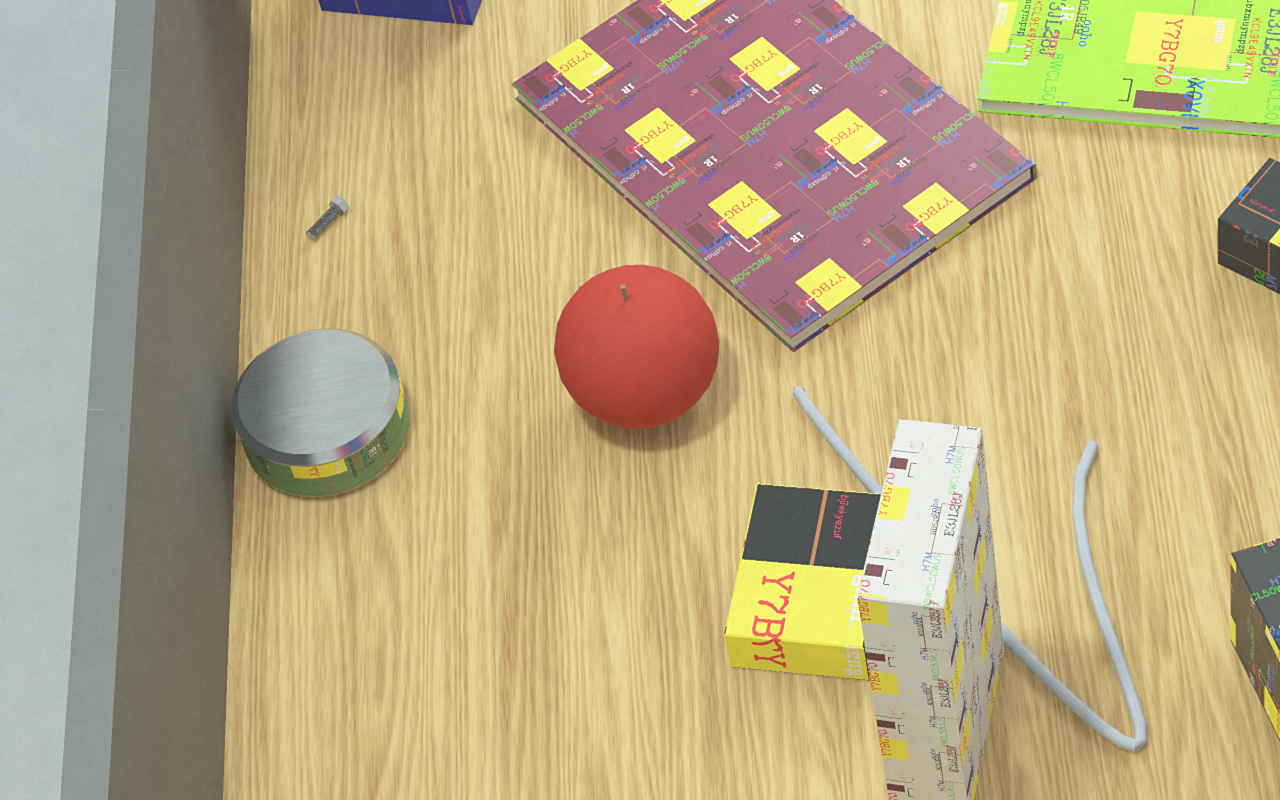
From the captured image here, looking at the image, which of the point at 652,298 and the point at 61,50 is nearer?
the point at 652,298

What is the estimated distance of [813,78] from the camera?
1787 millimetres

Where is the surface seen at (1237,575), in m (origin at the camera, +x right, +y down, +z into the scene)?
(0.265, 0.078, 1.504)

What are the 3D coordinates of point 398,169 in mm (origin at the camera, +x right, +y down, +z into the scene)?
(-129, -123, 1806)

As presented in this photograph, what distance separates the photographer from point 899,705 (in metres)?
1.455

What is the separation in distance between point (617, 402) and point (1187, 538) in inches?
10.99

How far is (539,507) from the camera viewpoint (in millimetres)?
1661

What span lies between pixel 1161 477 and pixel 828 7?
13.71 inches

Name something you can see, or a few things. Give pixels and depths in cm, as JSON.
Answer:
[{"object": "book", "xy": [775, 148], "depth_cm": 176.2}, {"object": "bolt", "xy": [328, 216], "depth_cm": 178.4}]

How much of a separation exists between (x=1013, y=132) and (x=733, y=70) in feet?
0.503

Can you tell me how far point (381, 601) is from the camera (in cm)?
164.0

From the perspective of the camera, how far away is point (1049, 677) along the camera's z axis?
61.27 inches

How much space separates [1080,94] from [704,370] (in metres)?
0.269

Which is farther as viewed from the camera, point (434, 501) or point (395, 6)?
point (395, 6)

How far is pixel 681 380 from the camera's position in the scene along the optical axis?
5.364 ft

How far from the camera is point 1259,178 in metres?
1.675

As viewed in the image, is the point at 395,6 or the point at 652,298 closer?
the point at 652,298

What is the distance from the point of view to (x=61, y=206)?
280.2 cm
